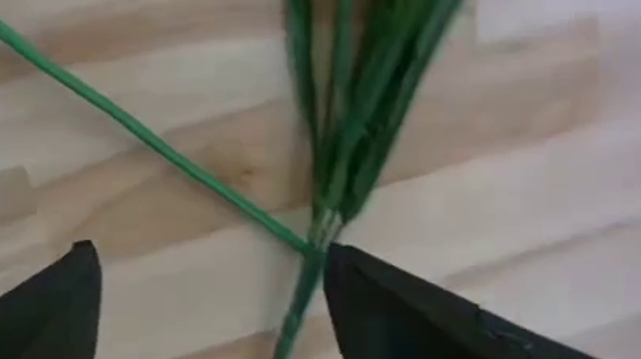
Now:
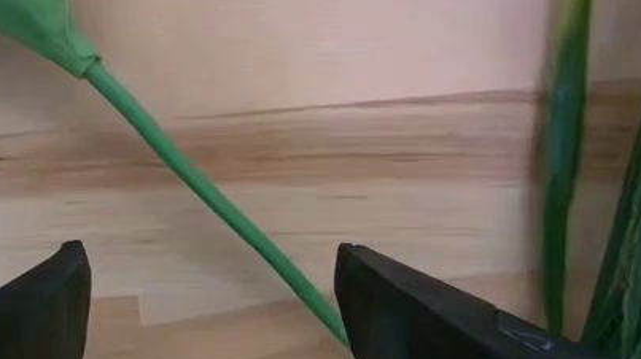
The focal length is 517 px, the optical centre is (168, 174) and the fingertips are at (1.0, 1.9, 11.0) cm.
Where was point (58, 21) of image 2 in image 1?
out of view
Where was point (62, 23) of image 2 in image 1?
out of view
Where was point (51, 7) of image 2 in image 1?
out of view
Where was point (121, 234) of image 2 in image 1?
[3, 121]
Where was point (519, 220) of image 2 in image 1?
[281, 58]
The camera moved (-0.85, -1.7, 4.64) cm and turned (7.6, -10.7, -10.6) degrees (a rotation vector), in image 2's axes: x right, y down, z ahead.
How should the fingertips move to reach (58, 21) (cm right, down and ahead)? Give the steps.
In image 1: out of view, so can't triangulate
Depth ~ 10.6 cm
Right of the camera = (x - centre x) * depth / focal length = (58 - 168) * 10.6 / 517 = -2.3 cm
Down from the camera = (y - centre y) * depth / focal length = (21 - 174) * 10.6 / 517 = -3.1 cm
Offset = (right, down, depth) - fingertips = (-2.3, -3.1, 10.6) - (1.0, 1.9, 11.0) = (-3.3, -5.0, -0.4) cm
Between the fingers? no
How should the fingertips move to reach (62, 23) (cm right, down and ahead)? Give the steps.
In image 1: out of view, so can't triangulate
Depth ~ 10.7 cm
Right of the camera = (x - centre x) * depth / focal length = (62 - 168) * 10.7 / 517 = -2.2 cm
Down from the camera = (y - centre y) * depth / focal length = (23 - 174) * 10.7 / 517 = -3.1 cm
Offset = (right, down, depth) - fingertips = (-2.2, -3.1, 10.7) - (1.0, 1.9, 11.0) = (-3.2, -5.0, -0.3) cm
Between the fingers? no
